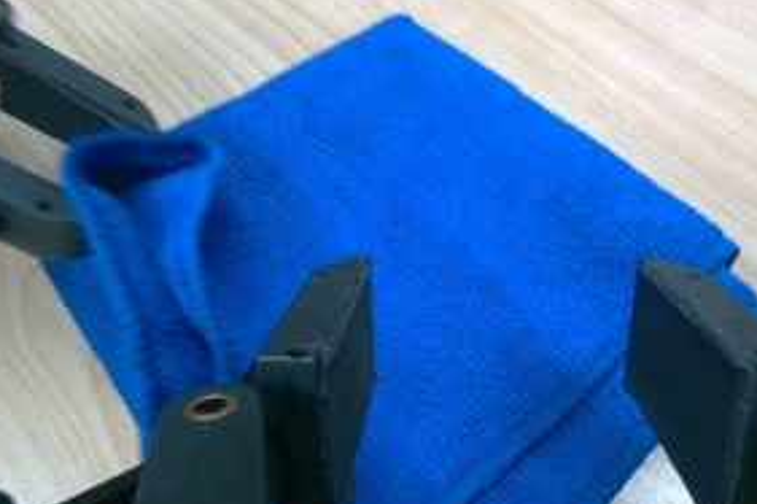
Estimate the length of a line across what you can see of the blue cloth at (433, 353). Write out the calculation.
Real size ≈ 14.3 cm
Opposite edges: (127, 134), (618, 486)
Size in pixels = √((618 − 127)² + (486 − 134)²) = 604 px
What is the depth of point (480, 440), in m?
0.134
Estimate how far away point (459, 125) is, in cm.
17.4
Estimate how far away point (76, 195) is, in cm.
12.8
